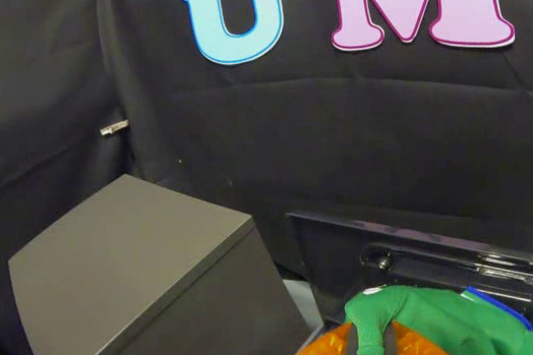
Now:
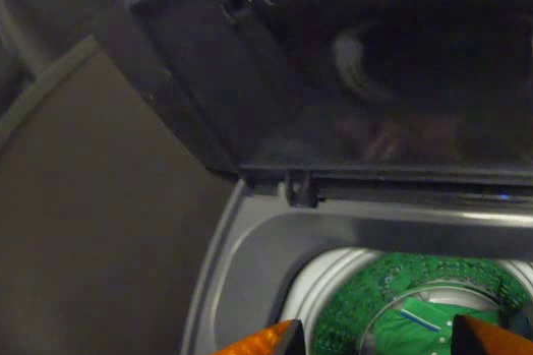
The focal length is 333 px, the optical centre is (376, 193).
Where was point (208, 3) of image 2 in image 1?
[346, 249]
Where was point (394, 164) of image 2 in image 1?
hidden
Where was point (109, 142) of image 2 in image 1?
[241, 287]
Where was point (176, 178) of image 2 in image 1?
[275, 312]
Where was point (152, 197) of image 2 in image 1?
[256, 323]
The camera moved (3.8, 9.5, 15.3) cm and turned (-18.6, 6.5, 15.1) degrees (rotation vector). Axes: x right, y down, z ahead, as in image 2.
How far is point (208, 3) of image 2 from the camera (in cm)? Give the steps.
Match in image 1: (346, 249)
Lens distortion: too large to triangulate
Depth: about 14.1 cm
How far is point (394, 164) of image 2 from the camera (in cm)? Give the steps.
Match in image 1: hidden, so can't triangulate
Depth: about 22.8 cm
